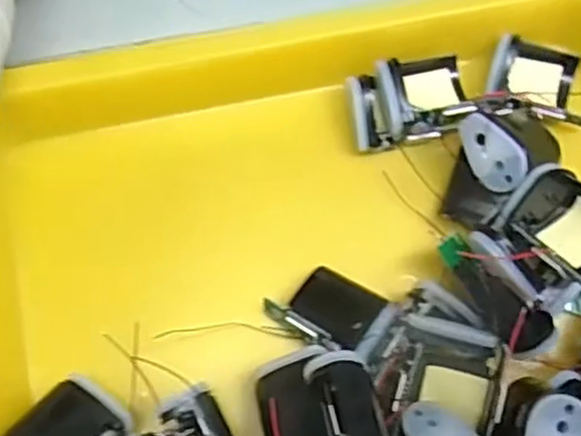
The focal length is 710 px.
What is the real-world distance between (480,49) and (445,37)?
0.019 m

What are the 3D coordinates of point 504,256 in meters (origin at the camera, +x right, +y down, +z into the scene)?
(0.086, 0.015, 0.289)

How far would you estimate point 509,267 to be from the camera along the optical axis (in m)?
0.289

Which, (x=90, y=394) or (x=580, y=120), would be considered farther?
(x=580, y=120)

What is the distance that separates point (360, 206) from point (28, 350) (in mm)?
163

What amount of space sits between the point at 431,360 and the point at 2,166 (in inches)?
8.13

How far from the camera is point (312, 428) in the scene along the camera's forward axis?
29.0 centimetres

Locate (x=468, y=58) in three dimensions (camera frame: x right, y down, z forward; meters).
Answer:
(0.089, -0.080, 0.360)

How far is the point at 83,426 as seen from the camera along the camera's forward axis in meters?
0.279

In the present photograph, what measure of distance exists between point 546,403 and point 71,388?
185mm

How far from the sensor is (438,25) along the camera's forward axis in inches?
13.99

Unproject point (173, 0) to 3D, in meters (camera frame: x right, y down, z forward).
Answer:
(-0.061, -0.113, 0.372)

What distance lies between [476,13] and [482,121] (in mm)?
74

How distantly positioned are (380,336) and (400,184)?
0.080 meters

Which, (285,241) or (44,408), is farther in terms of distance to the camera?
(285,241)

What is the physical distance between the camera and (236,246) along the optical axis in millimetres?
337

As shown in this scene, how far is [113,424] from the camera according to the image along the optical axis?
28.1cm

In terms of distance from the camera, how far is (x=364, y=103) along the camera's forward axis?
1.089 ft

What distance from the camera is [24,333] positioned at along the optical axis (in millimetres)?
311

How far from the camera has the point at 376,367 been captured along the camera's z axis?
0.290 meters

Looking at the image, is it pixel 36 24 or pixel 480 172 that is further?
pixel 36 24
